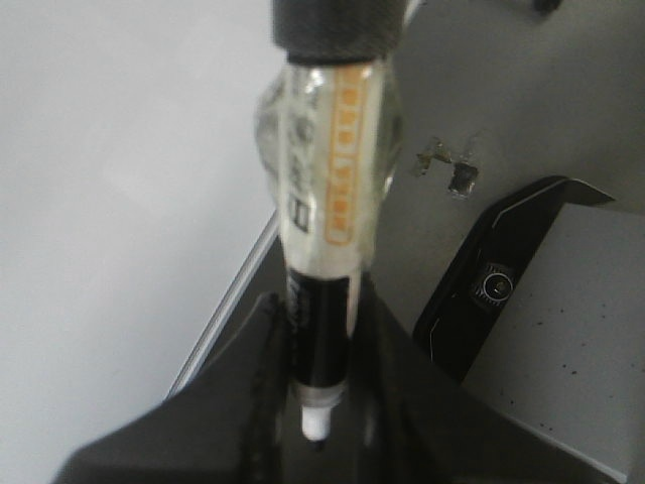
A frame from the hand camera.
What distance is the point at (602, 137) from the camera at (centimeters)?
Depth: 102.0 centimeters.
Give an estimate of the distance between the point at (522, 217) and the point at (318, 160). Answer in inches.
I'd say 35.5 inches.
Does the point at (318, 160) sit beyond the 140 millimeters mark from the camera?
no
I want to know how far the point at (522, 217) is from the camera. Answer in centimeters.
91.1 centimeters or so.
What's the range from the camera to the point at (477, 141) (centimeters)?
Maybe 104.4 centimeters.
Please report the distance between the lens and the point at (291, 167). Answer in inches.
Estimated at 3.5 inches.
